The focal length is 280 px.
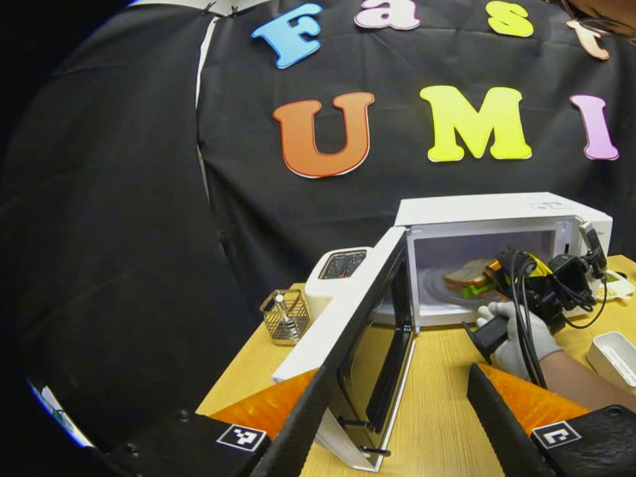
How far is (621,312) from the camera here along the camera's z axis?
280mm

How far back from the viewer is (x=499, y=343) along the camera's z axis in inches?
9.67

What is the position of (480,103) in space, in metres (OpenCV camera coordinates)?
(0.454, -0.494, 0.636)

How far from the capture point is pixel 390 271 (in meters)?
0.32

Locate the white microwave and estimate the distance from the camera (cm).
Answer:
(501, 210), 40.8 cm

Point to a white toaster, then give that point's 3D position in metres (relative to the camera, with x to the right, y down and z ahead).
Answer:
(340, 272), at (0.038, 0.069, 0.480)

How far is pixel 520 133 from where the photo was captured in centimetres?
62.3

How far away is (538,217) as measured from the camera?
1.097ft

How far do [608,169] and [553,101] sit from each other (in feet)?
1.11

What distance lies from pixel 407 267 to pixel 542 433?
38.4 cm

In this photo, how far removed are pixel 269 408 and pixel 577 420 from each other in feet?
0.42

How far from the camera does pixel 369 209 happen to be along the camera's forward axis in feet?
2.60

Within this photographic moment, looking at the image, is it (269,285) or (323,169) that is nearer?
(323,169)

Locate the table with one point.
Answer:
(441, 465)

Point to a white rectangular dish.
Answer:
[621, 360]

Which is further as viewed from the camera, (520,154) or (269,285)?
(269,285)

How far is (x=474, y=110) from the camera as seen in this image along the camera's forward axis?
2.130 ft

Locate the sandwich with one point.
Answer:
(468, 273)

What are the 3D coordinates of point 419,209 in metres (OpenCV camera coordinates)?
(0.194, -0.067, 0.504)

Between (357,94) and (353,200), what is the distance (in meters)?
0.37

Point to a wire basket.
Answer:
[285,315]

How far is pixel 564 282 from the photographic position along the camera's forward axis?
0.24 m
